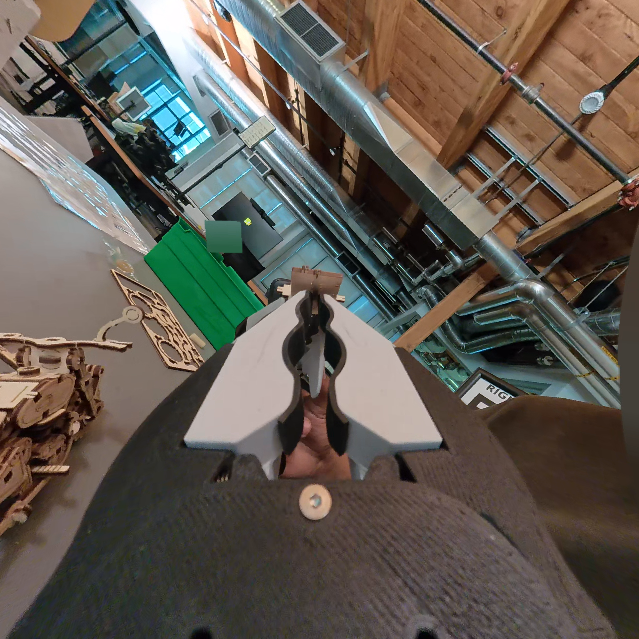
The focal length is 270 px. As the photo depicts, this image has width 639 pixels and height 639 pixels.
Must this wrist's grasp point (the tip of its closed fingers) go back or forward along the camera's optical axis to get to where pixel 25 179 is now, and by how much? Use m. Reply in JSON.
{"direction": "forward", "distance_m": 0.179}

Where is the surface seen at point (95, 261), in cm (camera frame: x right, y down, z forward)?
(-27.7, -7.1, 33.1)

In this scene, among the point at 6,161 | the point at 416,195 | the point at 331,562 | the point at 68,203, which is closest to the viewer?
the point at 331,562

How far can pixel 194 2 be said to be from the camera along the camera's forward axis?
4.294m

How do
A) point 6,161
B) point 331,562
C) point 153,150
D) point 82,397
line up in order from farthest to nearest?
point 153,150 > point 6,161 > point 82,397 > point 331,562

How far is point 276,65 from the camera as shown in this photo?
4256mm

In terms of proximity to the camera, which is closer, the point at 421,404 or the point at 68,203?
the point at 421,404

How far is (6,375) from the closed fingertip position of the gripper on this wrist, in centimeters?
14.3

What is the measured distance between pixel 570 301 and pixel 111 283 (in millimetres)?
3615

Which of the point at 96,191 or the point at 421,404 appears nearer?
the point at 421,404

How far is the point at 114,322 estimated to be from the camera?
0.451ft

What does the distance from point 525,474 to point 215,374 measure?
0.883ft

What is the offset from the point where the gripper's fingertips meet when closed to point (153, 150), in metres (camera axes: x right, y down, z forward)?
(-1.307, -1.311, 1.955)

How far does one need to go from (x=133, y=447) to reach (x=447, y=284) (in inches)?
180.33

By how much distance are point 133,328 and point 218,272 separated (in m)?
0.204

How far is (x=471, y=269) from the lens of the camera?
135.05 inches

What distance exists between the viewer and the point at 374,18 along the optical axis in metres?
2.369

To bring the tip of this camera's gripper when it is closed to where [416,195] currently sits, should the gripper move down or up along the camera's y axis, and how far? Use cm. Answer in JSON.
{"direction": "up", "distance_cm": 124.5}

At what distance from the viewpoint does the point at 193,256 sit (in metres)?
0.483

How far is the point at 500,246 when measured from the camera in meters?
2.487

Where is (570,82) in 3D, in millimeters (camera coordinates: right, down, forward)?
(1795, -1693, 1914)

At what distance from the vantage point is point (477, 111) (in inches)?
85.90

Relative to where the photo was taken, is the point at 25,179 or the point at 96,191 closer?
the point at 25,179

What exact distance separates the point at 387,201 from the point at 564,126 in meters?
3.068

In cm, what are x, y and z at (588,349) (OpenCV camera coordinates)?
(212.2, 23.8, 211.4)

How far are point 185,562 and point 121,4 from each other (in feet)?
24.402

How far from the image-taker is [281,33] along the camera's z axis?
2.669 metres
